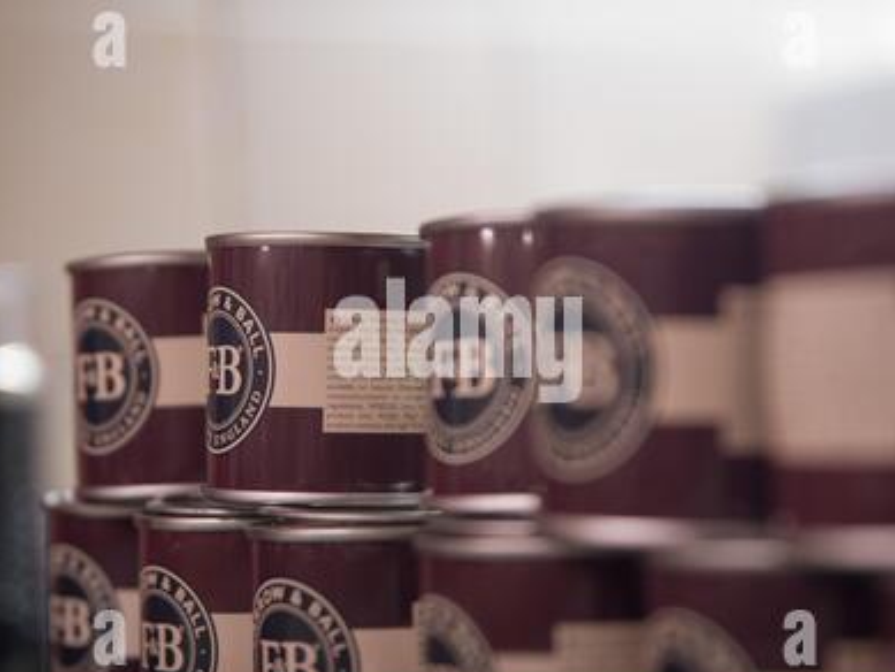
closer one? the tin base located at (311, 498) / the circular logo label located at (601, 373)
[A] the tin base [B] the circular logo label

B

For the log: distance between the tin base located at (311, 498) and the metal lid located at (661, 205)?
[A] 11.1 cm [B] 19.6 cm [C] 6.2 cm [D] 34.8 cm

B

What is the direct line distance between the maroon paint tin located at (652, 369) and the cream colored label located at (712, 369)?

1.8 cm

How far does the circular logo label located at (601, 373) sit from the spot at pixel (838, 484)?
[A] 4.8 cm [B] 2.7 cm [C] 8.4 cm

C

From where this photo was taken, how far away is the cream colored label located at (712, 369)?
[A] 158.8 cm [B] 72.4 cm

B

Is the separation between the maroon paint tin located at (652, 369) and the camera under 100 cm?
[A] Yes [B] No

A

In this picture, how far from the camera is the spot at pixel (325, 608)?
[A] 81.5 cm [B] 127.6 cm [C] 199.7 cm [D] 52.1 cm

A

